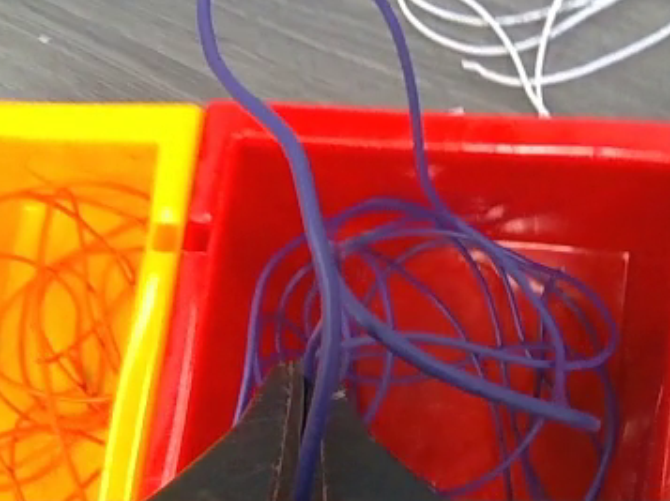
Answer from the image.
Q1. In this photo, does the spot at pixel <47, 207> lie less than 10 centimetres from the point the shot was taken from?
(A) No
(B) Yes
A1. A

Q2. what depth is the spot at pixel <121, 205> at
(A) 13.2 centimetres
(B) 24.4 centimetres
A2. B

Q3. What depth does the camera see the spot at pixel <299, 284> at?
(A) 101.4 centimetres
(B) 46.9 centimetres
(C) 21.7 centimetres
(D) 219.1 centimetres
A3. C

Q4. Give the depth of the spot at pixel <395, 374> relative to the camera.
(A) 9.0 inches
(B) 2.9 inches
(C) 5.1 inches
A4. A

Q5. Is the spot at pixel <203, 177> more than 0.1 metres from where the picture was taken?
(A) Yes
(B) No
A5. A

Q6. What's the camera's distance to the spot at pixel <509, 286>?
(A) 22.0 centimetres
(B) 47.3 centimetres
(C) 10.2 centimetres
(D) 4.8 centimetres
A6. A

